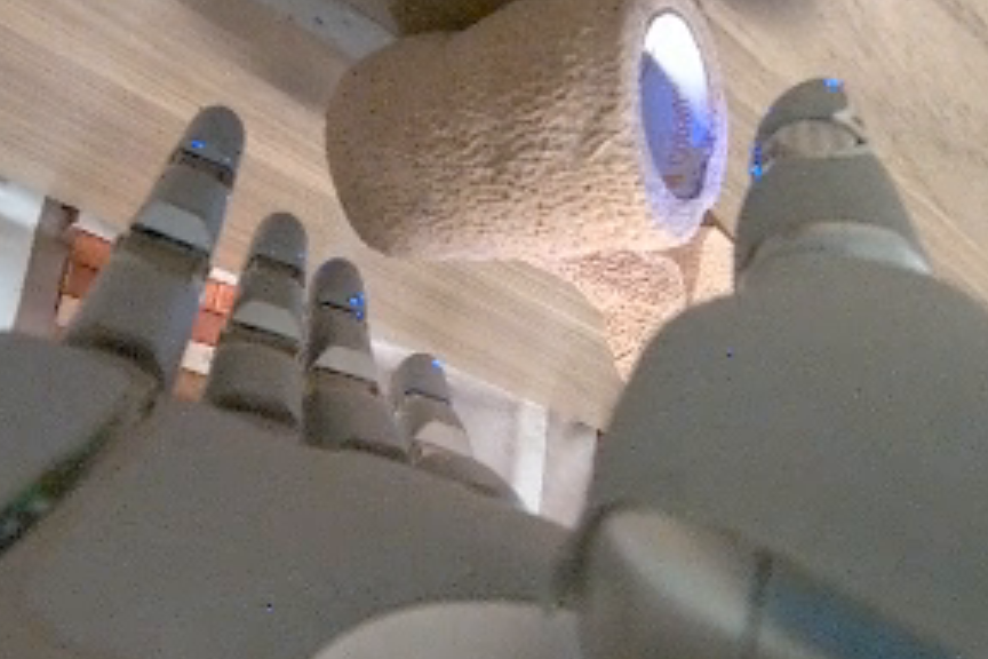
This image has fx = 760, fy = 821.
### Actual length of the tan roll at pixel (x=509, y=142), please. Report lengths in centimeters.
8

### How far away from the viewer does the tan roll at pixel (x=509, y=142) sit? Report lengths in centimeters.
14

